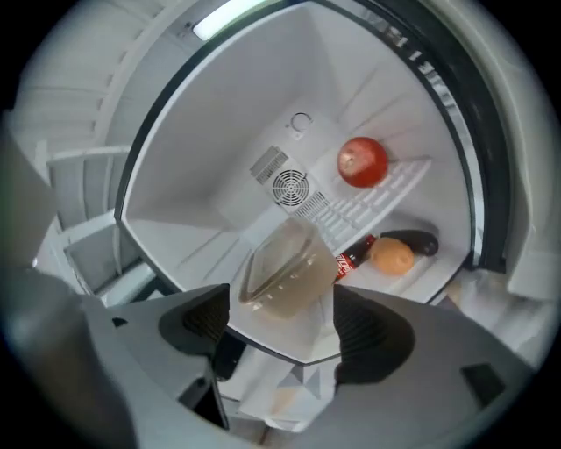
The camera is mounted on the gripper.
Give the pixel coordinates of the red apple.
(361, 161)

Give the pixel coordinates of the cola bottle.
(354, 255)

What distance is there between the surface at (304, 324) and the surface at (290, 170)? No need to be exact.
~35 centimeters

